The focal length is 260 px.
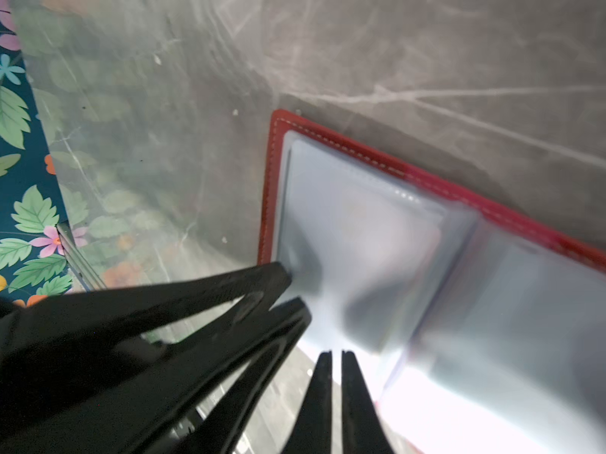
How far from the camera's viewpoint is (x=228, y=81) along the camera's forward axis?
122 mm

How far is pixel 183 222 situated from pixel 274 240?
10.1 cm

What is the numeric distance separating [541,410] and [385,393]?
0.170 ft

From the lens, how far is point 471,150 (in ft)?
0.219

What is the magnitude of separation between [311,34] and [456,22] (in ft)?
0.157

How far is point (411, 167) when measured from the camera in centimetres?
7.8

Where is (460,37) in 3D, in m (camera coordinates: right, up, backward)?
(0.042, 0.047, -0.061)

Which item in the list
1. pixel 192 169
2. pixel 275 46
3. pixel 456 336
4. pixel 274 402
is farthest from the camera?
pixel 274 402

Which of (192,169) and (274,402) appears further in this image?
(274,402)

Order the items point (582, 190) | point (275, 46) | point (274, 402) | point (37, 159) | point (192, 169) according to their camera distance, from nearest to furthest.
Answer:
point (582, 190) → point (275, 46) → point (192, 169) → point (274, 402) → point (37, 159)

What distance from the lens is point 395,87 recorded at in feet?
0.246

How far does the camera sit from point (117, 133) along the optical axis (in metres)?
0.223

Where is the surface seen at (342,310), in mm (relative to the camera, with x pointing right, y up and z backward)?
(17, -33, -106)

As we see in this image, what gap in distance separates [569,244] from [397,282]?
4.8 centimetres

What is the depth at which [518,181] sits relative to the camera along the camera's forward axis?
0.062 meters

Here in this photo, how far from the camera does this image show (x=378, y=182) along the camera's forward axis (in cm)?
8.3

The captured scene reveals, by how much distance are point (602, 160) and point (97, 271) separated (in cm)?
51.8

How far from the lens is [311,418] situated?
6.2cm

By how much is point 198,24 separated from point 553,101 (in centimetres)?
14.3

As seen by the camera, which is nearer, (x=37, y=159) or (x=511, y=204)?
(x=511, y=204)

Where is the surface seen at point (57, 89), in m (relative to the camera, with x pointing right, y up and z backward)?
(-0.240, 0.128, -0.283)

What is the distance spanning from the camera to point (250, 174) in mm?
132

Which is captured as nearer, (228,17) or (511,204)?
(511,204)
